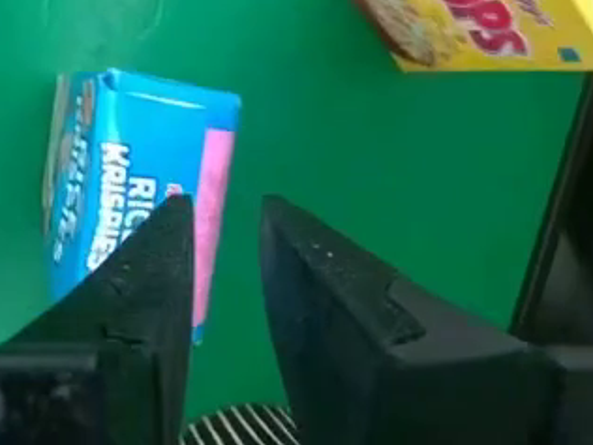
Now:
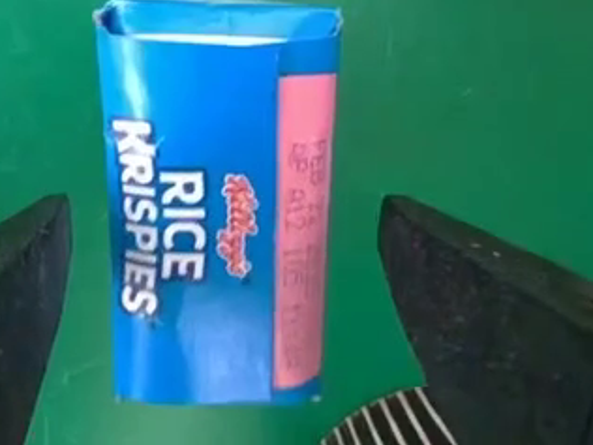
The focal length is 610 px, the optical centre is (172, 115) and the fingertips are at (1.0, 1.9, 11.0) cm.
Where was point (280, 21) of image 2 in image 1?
[204, 96]
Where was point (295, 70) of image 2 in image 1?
[214, 126]
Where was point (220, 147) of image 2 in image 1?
[167, 166]
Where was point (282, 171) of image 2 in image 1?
[200, 185]
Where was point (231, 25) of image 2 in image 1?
[177, 94]
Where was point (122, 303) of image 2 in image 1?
[87, 263]
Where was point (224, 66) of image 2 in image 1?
[173, 117]
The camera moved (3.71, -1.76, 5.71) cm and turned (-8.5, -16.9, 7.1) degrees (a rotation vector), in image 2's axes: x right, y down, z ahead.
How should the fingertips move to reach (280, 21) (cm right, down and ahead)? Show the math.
In image 1: (204, 96)
Lens distortion: small
Corrected for the turn = (204, 96) rotated by (8.5, 16.9, -7.1) degrees = (386, -16)
Disparity in x = 386 − 280 = 106 px
Pixels from centre = 386 − 172 = 214 px
Depth = (focal length × move right − pixels from centre × move ahead) ÷ disparity = (610 × 3.71 − 214 × 5.71) ÷ 106 = (2263.1 − 1221.94) ÷ 106 = 1041.16 ÷ 106 = 9.8 cm
Right of the camera = (x − centre x) × depth ÷ focal length = (280 − 172) × 9.8 ÷ 610 = 1.7 cm
Down from the camera = (y − centre y) × depth ÷ focal length = (21 − 115) × 9.8 ÷ 610 = -1.5 cm
Offset = (right, down, depth) − fingertips = (1.7, -1.5, 9.8) − (1.0, 1.9, 11.0) = (0.7, -3.4, -1.2) cm
Would closing now pinch that exact spot? no
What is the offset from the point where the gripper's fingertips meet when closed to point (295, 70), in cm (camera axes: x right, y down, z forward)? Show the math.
In image 1: (214, 126)
Lens distortion: small
Corrected for the turn = (214, 126) rotated by (8.5, 16.9, -7.1) degrees = (401, 15)
Disparity in x = 401 − 295 = 106 px
Pixels from centre = 401 − 172 = 229 px
Depth = (focal length × move right − pixels from centre × move ahead) ÷ disparity = (610 × 3.71 − 229 × 5.71) ÷ 106 = (2263.1 − 1307.59) ÷ 106 = 955.51 ÷ 106 = 9.0 cm
Right of the camera = (x − centre x) × depth ÷ focal length = (295 − 172) × 9.0 ÷ 610 = 1.8 cm
Down from the camera = (y − centre y) × depth ÷ focal length = (70 − 115) × 9.0 ÷ 610 = -0.7 cm
Offset = (right, down, depth) − fingertips = (1.8, -0.7, 9.0) − (1.0, 1.9, 11.0) = (0.8, -2.6, -2.0) cm
Would closing now pinch that exact spot? no
